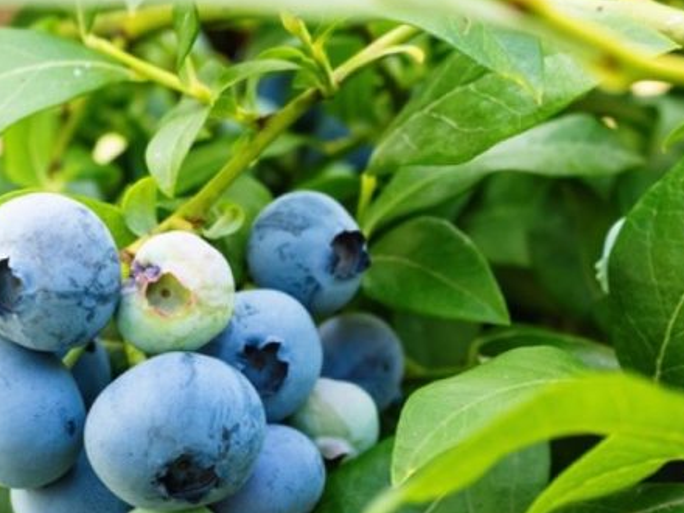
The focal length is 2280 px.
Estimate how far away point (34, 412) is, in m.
0.200
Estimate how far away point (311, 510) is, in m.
0.219
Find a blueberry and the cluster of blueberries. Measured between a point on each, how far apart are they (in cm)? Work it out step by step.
Blueberry: at (176, 432), depth ≈ 19.6 cm
Cluster of blueberries: at (176, 397), depth ≈ 19.6 cm
Difference in the image plane ≈ 0.3 cm
Depth difference = 19.6 - 19.6 = 0.0 cm
Distance = √(difference in the image plane² + depth difference²) = √(0.3² + 0.0²) = 0.3 cm
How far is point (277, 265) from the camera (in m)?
0.218
